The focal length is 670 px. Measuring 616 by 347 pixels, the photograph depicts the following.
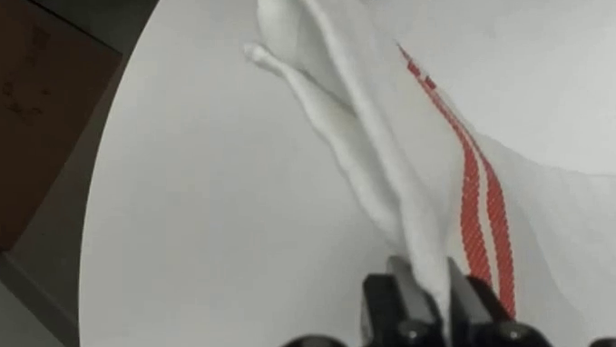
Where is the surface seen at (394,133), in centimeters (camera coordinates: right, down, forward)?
(2.3, -1.0, 17.6)

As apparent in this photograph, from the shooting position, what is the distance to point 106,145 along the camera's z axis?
632mm

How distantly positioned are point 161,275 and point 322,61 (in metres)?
0.43

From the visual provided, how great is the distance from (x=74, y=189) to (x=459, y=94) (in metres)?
1.21

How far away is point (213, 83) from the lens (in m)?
0.60

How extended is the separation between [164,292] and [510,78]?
1.089ft

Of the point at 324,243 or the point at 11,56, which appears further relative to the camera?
the point at 11,56

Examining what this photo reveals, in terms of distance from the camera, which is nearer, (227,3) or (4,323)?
(227,3)

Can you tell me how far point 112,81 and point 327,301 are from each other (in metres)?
1.17

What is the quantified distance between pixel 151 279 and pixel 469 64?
0.32 metres

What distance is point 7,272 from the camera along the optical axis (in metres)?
1.50

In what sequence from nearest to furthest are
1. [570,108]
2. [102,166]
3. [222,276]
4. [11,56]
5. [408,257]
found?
[408,257] < [570,108] < [222,276] < [102,166] < [11,56]

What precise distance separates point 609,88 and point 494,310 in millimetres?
377

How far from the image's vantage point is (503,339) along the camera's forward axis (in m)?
0.13

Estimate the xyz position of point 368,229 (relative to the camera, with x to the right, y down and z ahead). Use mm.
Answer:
(47, 43, 511)

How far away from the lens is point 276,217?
544 mm

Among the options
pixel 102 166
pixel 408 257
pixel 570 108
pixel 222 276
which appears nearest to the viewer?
pixel 408 257

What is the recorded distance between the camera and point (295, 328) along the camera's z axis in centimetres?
51.8

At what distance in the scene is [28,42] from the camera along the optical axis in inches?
52.38

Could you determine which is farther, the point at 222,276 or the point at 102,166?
the point at 102,166

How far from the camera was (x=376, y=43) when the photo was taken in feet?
0.64

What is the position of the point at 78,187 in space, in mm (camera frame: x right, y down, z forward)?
(-527, 33, 1524)

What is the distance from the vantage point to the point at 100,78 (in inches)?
59.48
